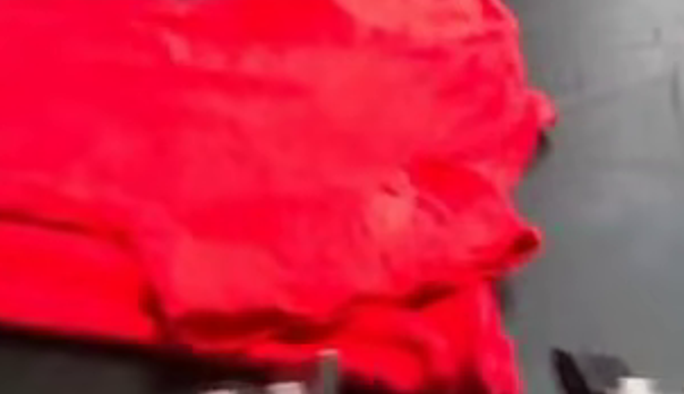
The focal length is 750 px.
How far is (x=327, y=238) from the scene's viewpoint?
0.303m

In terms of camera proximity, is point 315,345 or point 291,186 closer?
point 315,345

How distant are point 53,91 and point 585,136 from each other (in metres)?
0.307

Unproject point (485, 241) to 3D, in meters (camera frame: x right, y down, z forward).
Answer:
(0.059, 0.018, 0.300)

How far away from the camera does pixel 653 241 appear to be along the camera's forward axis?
32.3cm

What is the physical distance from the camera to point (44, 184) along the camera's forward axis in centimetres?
36.4

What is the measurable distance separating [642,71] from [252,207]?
267 mm

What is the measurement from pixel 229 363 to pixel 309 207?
7.5 cm

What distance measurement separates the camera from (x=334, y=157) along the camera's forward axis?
0.375 metres

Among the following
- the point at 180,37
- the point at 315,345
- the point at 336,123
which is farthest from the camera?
the point at 180,37

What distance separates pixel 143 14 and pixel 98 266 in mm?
271

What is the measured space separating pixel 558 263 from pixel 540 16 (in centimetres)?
26.3

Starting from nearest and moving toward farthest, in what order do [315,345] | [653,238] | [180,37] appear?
[315,345] < [653,238] < [180,37]

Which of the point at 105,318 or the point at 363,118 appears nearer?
the point at 105,318

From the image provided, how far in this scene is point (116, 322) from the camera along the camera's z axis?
301mm

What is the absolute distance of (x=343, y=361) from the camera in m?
0.278

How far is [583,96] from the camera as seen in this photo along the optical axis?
430mm

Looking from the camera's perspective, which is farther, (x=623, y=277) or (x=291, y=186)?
(x=291, y=186)

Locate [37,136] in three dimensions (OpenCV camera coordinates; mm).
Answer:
(-160, -32, 410)

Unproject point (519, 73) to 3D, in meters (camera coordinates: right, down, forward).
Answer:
(0.109, -0.075, 0.447)

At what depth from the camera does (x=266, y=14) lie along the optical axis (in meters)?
0.523

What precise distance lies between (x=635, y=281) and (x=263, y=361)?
0.513 ft

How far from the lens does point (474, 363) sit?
26.3 cm
